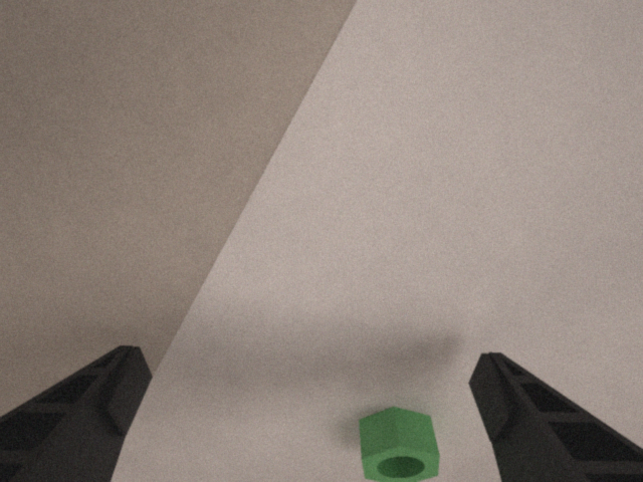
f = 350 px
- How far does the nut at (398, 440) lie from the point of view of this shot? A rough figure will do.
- 11cm
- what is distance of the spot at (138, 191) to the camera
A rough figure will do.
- 8cm
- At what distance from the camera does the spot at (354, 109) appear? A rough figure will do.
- 7cm
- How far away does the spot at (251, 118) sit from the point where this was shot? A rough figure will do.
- 7cm
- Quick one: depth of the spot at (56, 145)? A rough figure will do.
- 7cm
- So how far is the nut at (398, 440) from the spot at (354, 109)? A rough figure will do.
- 10cm
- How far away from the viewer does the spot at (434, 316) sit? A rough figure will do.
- 10cm
